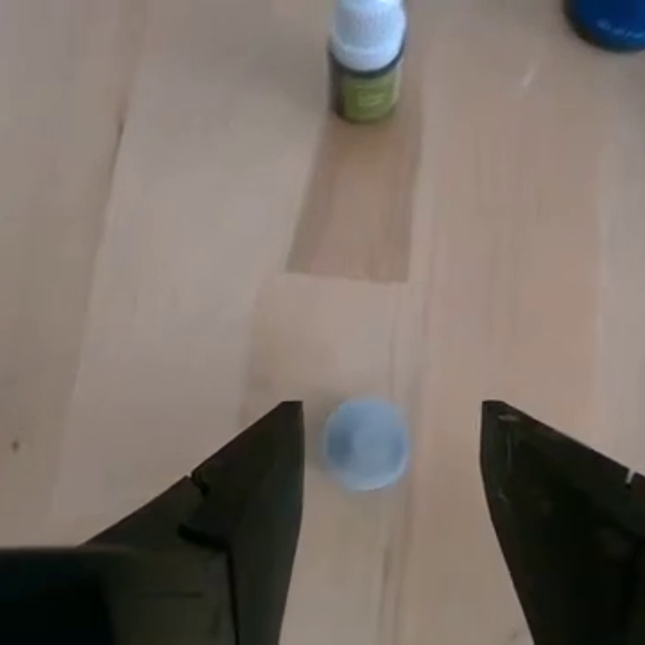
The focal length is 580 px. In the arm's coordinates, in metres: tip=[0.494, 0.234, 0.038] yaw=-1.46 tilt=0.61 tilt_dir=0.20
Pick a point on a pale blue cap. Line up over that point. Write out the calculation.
Pale blue cap: pixel (362, 445)
Spot straight below the gripper: (396, 434)
Gap right in the picture ≈ -0.008 m
Gap up in the picture ≈ -0.002 m
Picture right, in the arm's axes = (cos(yaw), sin(yaw)) = (cos(-1.46), sin(-1.46)) = (0.111, -0.994)
Picture up, in the arm's axes = (-sin(yaw), cos(yaw)) = (0.994, 0.111)
Move = gap right · picture right + gap up · picture up = -0.008 · (0.111, -0.994) + (-0.002) · (0.994, 0.111) = (-0.003, 0.008) m
New position = tip + move = (0.494, 0.234) + (-0.003, 0.008) = (0.491, 0.242) m
Distance to move = √((-0.003)² + 0.008²) = 0.009 m
Lined up to begin with (within 0.02 m)? 0.009 < 0.02, so yes
